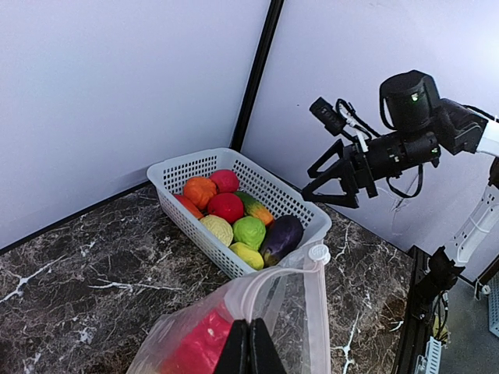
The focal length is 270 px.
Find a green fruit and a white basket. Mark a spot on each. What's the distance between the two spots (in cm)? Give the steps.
Green fruit: pixel (248, 227), depth ~ 52.7 cm
White basket: pixel (168, 174), depth ~ 58.5 cm
Difference across the image ~ 20.7 cm
Depth difference = 58.5 - 52.7 = 5.8 cm
Total distance = sqrt(difference across the image**2 + depth difference**2) = sqrt(20.7**2 + 5.8**2) = 21.5 cm
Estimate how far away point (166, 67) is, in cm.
56.2
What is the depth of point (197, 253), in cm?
52.5
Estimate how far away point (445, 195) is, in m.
0.632
